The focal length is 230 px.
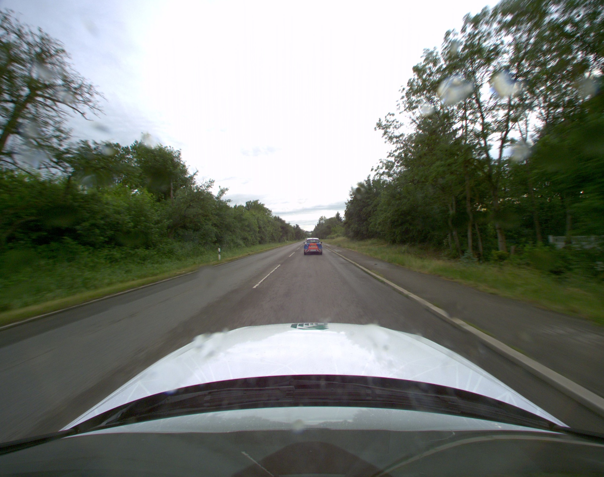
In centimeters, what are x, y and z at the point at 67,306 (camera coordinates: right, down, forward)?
(-603, 172, 572)

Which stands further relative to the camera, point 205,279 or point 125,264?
point 125,264

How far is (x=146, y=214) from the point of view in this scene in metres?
15.6

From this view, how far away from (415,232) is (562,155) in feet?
42.9

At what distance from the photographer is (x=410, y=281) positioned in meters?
7.25

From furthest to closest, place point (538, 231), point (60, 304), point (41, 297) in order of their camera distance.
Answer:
point (538, 231), point (41, 297), point (60, 304)

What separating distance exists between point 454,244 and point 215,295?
15986 millimetres

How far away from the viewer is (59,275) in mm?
7895

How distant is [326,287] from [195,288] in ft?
14.1

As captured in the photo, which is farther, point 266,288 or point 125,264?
point 125,264

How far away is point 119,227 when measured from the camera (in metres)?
13.2

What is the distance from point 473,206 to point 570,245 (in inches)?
420

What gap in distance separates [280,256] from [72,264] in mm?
12515

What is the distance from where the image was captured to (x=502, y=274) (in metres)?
6.20

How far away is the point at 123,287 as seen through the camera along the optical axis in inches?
299

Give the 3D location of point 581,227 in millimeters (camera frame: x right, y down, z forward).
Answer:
(7173, -258, 5884)

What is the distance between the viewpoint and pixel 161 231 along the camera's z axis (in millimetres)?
17562

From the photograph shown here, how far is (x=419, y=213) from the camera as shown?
821 inches

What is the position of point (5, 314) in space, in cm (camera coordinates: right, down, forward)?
(-668, 169, 502)

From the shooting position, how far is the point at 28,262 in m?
9.03

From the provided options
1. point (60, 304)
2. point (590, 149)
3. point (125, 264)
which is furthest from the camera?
point (125, 264)

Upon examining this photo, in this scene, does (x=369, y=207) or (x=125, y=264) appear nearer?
(x=125, y=264)

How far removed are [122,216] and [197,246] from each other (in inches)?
275
